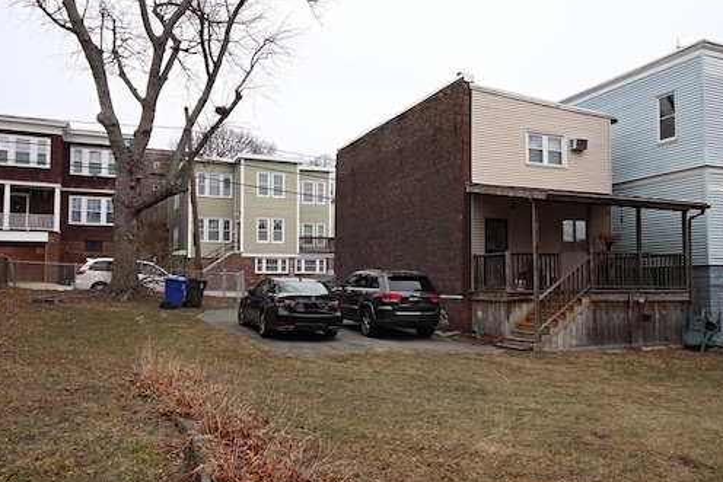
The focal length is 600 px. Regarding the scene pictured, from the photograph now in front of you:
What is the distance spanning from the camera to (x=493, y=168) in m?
18.0

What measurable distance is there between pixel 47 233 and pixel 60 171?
4394mm

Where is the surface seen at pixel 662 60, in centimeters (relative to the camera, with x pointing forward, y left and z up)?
(1997, -1024, 614)

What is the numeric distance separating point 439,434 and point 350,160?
20.2 m

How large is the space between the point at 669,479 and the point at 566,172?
50.0 ft

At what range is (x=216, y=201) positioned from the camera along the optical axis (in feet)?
143

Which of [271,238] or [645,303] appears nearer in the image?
[645,303]

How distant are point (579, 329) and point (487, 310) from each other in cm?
251

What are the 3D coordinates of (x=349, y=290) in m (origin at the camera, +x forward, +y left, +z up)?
(17.78, 0.35, -1.47)

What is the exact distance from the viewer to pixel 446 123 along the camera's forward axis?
18401 mm

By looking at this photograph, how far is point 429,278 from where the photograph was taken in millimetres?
18170

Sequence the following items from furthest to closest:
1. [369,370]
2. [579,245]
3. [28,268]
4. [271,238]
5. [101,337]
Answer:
[271,238] → [28,268] → [579,245] → [101,337] → [369,370]

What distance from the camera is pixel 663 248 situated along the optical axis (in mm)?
19905

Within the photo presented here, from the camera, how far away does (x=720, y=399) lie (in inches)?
369

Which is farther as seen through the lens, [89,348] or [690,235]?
[690,235]

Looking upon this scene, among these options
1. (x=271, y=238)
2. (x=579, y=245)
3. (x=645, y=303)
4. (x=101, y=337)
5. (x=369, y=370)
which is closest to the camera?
(x=369, y=370)

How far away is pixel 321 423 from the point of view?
6747 mm

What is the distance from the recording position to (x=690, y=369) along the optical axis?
12.7 meters

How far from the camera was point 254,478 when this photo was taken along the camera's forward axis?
160 inches

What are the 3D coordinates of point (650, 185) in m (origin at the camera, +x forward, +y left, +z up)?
(20.55, -10.15, 1.94)

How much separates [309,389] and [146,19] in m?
19.6

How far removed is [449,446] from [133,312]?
15166 mm

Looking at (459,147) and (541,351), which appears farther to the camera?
(459,147)
